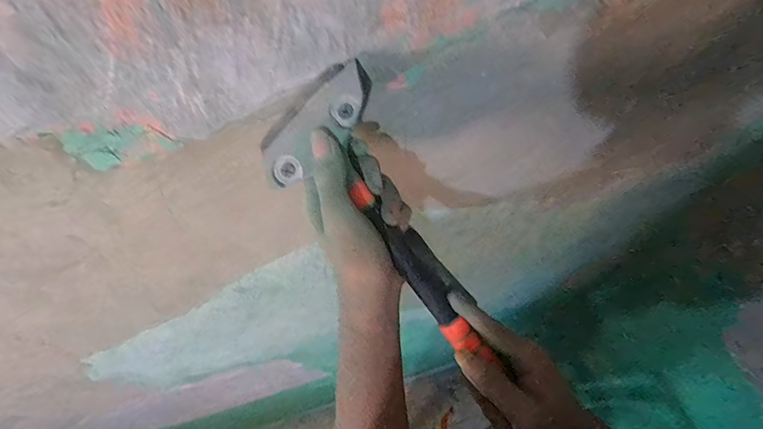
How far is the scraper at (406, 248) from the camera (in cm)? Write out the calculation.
Edge pixels: (357, 59), (512, 378)
Physical span ≈ 27.3 cm
Apparent span = √((512 − 357)² + (378 − 59)²) = 355 px
Focal length ≈ 390 px
Distance from the camera = focal length × physical span / apparent span = 390 × 27.3 / 355 = 30.0 cm
